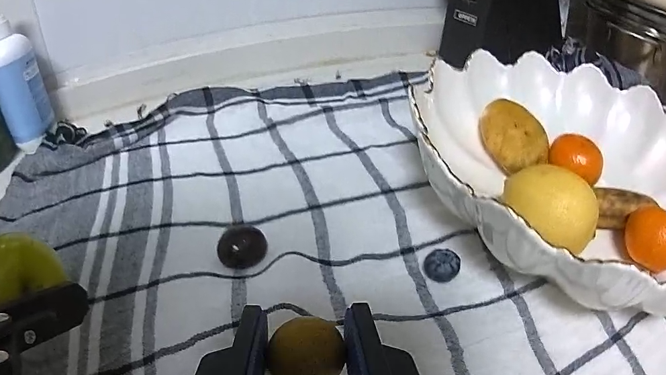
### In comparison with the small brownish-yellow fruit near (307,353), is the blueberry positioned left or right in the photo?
Right.

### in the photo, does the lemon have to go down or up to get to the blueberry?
Down.

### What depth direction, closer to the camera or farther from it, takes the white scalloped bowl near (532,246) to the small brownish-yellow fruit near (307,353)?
Closer.

